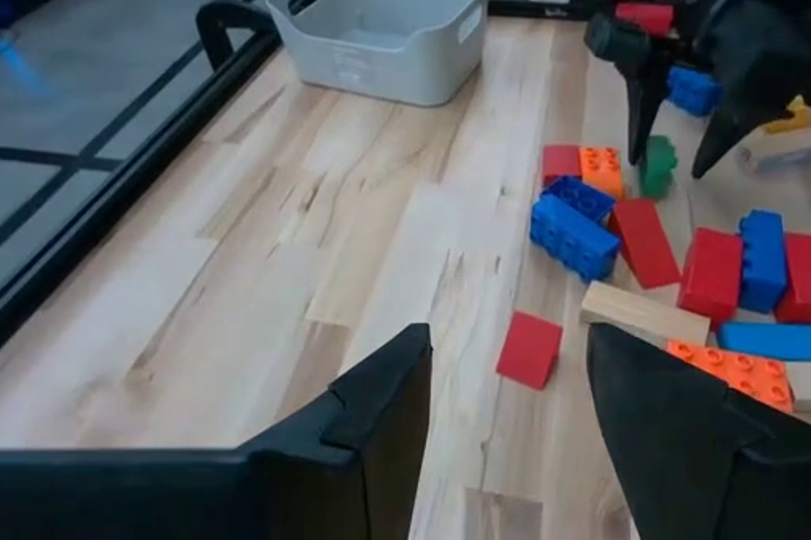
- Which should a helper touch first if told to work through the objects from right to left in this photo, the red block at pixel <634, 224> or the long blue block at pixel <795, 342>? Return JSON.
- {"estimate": "the long blue block"}
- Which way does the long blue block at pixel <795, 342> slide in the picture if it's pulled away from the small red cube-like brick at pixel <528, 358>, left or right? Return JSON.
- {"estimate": "right"}
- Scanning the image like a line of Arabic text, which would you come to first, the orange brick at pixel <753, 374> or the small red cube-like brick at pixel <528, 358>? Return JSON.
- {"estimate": "the orange brick"}
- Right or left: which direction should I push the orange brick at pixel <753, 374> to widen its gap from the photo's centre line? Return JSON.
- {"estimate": "right"}
